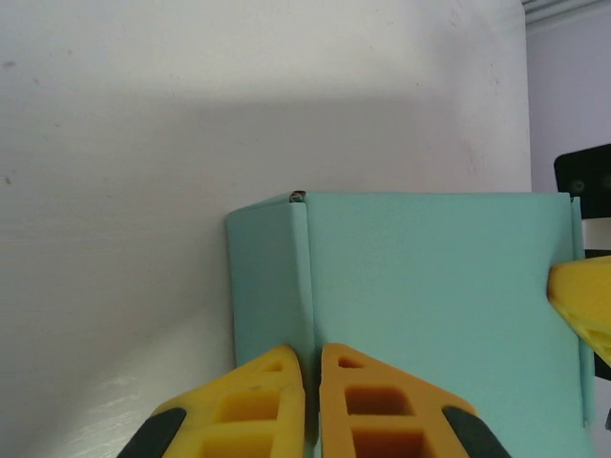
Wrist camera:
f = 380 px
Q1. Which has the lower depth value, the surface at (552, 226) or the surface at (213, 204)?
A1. The surface at (213, 204), it seems.

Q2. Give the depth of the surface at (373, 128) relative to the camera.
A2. I'd say 7.6 inches.

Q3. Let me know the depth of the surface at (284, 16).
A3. I'd say 5.5 inches.

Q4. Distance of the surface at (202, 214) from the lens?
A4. 4.3 inches.

